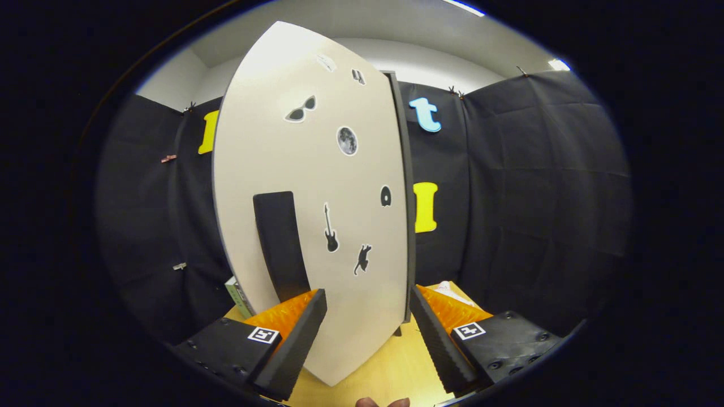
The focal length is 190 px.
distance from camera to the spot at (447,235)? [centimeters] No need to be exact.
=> About 100 centimeters.
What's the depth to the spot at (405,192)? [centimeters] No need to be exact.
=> About 40 centimeters.
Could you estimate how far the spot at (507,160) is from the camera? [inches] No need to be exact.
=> About 28 inches.
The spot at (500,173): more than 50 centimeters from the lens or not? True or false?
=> True.
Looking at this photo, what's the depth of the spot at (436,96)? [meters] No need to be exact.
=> About 0.90 meters.
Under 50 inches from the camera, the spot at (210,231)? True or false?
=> True.
